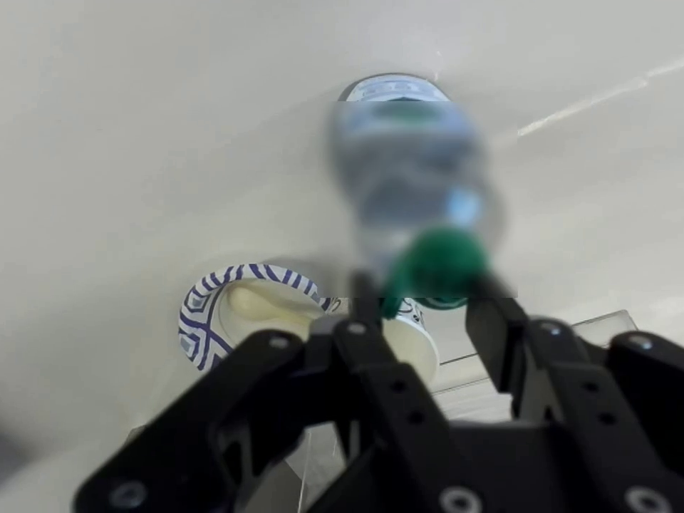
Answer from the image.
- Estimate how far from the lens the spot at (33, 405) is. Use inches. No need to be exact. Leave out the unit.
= 22
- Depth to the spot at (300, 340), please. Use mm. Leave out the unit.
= 122
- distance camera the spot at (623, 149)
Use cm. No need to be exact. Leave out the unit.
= 38
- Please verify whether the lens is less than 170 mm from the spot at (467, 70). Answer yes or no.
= No.
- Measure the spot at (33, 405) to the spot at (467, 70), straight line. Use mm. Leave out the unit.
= 552
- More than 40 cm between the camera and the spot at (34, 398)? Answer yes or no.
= Yes.
